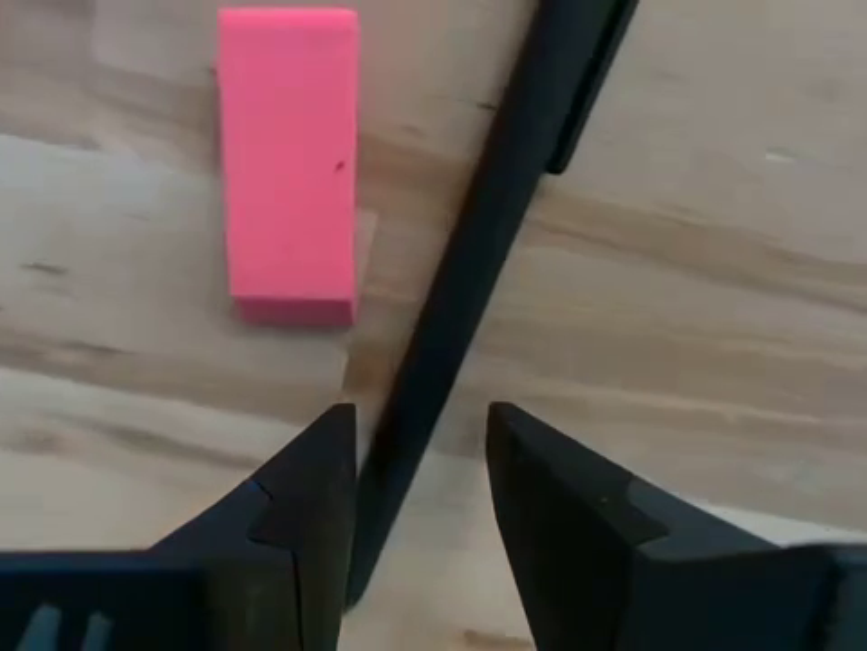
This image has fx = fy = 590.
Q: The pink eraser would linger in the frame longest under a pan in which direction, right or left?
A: Left.
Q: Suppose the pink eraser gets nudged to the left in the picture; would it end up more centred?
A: No.
